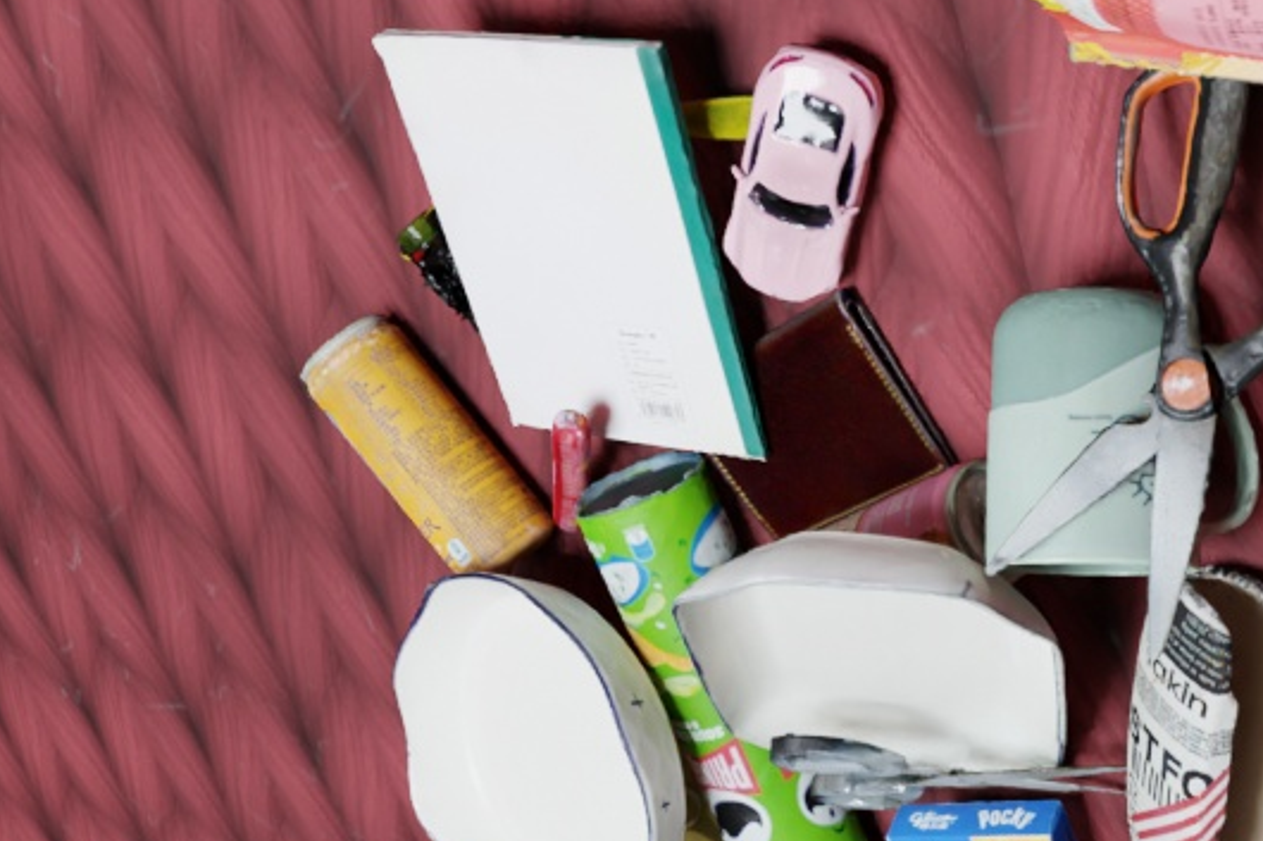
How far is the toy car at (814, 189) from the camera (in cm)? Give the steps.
Edges: (835, 52), (772, 299)
Physical size parallel to the image plane ≈ 10.8 cm
Size in pixels = √((835 - 772)² + (299 - 52)²) = 255 px
Focal length ≈ 2190 px
Distance = focal length · physical size / size in pixels = 2190 · 10.8 / 255 = 92.8 cm
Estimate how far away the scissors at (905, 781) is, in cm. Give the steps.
Edges: (771, 756), (1122, 792)
Physical size parallel to the image plane ≈ 16.4 cm
Size in pixels = √((1122 - 771)² + (792 - 756)²) = 353 px
Distance = focal length · physical size / size in pixels = 2190 · 16.4 / 353 = 101.7 cm
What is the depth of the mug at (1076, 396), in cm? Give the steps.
Edges: (1118, 287), (1118, 577)
Physical size parallel to the image plane ≈ 11.4 cm
Size in pixels = 577 - 287 = 290 px
Distance = focal length · physical size / size in pixels = 2190 · 11.4 / 290 = 86.1 cm
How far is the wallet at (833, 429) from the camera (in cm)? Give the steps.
Edges: (718, 474), (907, 373)
Physical size parallel to the image plane ≈ 9.9 cm
Size in pixels = √((907 - 718)² + (474 - 373)²) = 214 px
Distance = focal length · physical size / size in pixels = 2190 · 9.9 / 214 = 101.3 cm
